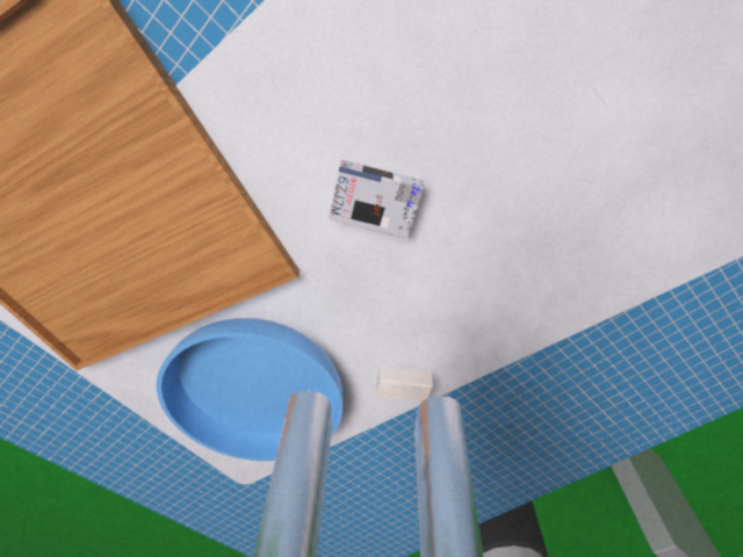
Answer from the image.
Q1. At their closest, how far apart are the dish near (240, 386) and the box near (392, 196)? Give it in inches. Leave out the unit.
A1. 4

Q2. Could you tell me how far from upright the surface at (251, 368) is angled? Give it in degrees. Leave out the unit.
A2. 90

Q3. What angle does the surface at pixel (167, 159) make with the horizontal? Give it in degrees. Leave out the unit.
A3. 0

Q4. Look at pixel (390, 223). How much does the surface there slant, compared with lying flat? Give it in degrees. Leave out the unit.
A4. 0

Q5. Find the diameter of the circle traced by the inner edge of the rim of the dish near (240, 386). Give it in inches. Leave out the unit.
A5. 6

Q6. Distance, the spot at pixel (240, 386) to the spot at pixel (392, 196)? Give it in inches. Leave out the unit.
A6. 9

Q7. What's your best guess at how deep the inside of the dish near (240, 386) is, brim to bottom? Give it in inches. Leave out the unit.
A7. 1

